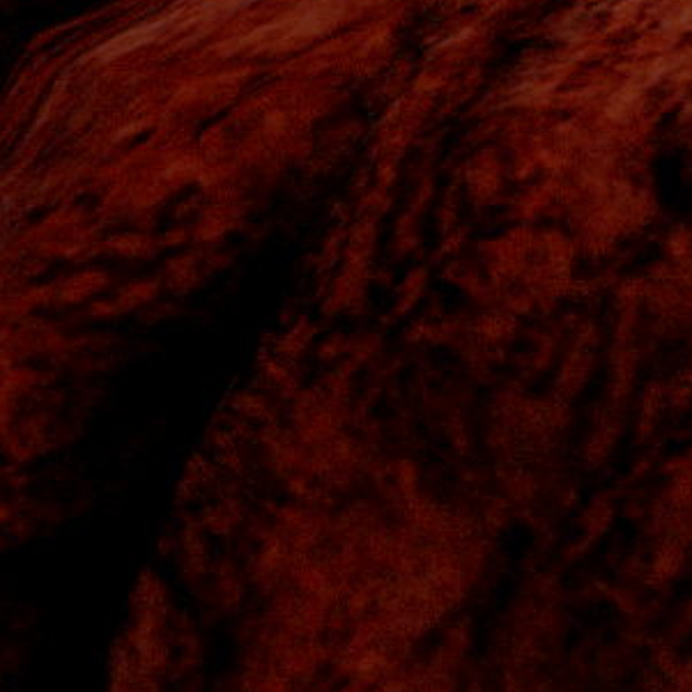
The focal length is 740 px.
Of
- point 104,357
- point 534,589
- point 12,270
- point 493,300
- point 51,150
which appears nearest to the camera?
point 534,589

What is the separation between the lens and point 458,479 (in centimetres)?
171

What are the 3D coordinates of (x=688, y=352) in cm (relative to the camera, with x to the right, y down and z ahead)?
(80, 2, 163)

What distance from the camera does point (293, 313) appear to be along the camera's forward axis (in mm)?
2002

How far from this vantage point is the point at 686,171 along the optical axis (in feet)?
5.92

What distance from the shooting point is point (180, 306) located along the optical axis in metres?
2.24

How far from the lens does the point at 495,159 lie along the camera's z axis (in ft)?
5.94

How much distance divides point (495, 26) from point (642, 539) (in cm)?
162

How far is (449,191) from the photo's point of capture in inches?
71.7

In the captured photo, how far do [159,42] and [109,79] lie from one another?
26 cm

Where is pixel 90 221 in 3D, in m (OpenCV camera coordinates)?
(-0.76, -0.37, 2.36)

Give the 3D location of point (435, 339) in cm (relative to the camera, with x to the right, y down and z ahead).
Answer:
(22, -1, 172)

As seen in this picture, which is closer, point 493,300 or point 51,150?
point 493,300

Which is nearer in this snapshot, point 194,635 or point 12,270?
point 194,635

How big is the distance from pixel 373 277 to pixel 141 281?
0.78 meters

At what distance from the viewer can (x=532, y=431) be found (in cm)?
171

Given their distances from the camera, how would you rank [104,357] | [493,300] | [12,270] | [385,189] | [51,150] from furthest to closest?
[51,150] → [12,270] → [104,357] → [385,189] → [493,300]

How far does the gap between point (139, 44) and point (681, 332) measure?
228 cm

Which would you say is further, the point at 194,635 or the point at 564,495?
the point at 194,635

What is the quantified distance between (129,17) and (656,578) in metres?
3.08

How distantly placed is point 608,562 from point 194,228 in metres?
1.51

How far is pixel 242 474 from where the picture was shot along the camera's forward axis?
187 centimetres

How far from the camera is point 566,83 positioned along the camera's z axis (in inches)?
77.6
